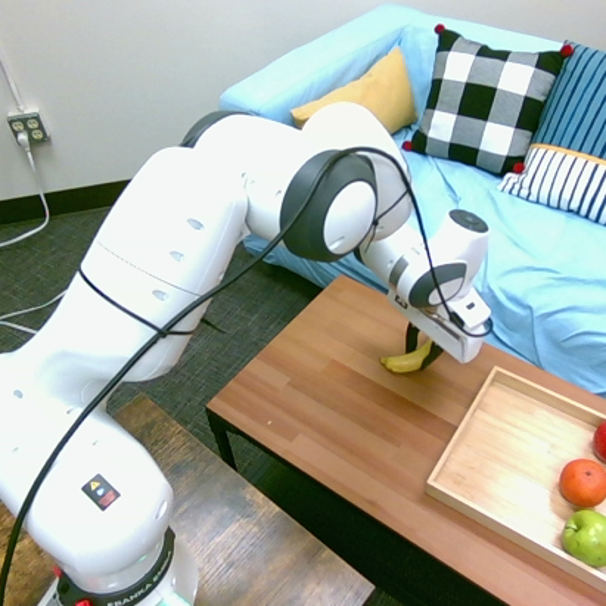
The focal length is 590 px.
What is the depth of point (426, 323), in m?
1.08
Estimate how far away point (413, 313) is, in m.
1.10
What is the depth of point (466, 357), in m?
1.04
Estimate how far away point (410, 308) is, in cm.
110.2
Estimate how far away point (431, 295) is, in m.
0.90
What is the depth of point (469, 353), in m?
1.03
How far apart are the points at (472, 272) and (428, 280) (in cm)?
11.4
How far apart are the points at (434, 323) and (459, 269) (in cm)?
18.2
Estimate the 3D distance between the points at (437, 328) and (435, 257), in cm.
20.7
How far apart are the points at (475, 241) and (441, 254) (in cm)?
6.1
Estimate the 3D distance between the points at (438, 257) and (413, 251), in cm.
3.9
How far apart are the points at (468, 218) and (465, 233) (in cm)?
3.5
